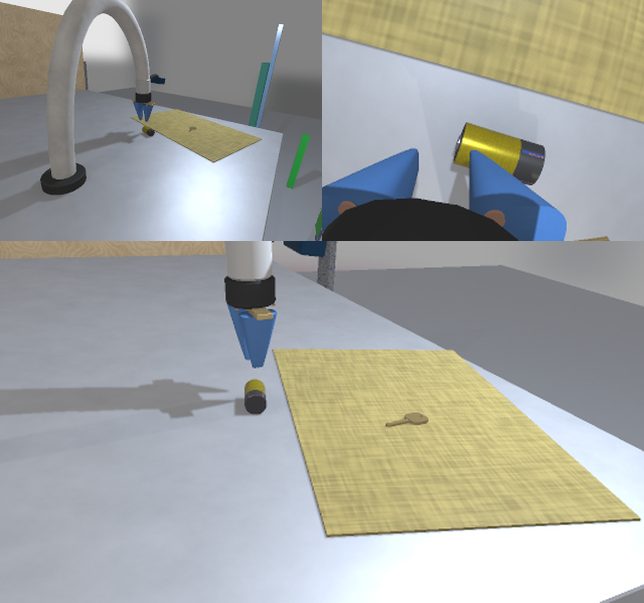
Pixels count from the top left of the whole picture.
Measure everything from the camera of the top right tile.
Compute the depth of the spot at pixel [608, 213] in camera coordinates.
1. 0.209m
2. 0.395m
1
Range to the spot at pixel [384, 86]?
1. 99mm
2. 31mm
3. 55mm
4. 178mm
4
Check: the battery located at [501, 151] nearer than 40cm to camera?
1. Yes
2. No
1
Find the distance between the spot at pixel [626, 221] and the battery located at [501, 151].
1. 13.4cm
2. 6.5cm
1
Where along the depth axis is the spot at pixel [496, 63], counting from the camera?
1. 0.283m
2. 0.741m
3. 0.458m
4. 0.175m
4
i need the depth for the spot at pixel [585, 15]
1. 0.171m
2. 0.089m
1
